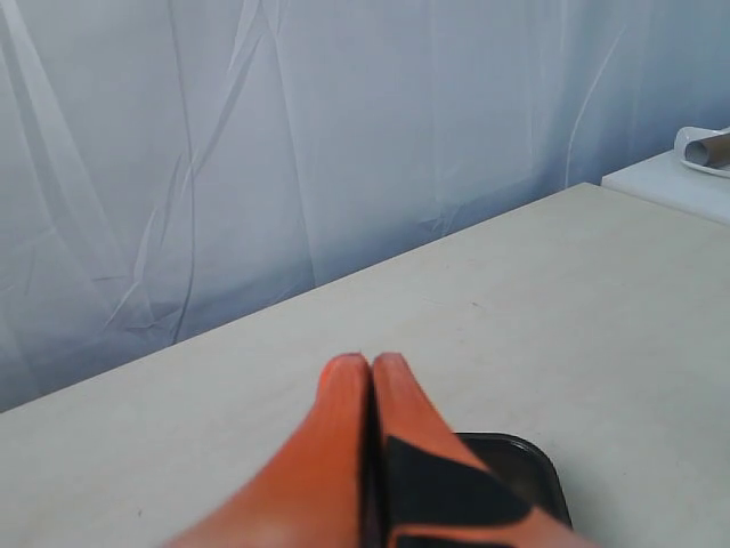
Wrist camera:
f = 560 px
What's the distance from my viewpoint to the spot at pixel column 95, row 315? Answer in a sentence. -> Relative to the camera, the spot at pixel column 95, row 315 sits at a depth of 0.742 meters.
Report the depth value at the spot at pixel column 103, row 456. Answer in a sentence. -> The distance from the camera to the spot at pixel column 103, row 456 is 0.583 meters.
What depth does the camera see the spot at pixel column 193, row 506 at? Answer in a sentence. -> Looking through the camera, the spot at pixel column 193, row 506 is about 0.522 meters away.
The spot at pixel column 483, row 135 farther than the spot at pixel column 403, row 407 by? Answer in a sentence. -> Subtracting the depth of the spot at pixel column 403, row 407 from that of the spot at pixel column 483, row 135 gives 0.878 meters.
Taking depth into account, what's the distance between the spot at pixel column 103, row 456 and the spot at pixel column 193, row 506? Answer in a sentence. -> The real-world distance between the spot at pixel column 103, row 456 and the spot at pixel column 193, row 506 is approximately 0.128 meters.
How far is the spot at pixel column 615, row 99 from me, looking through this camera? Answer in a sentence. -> The camera sees the spot at pixel column 615, row 99 at a depth of 1.121 meters.
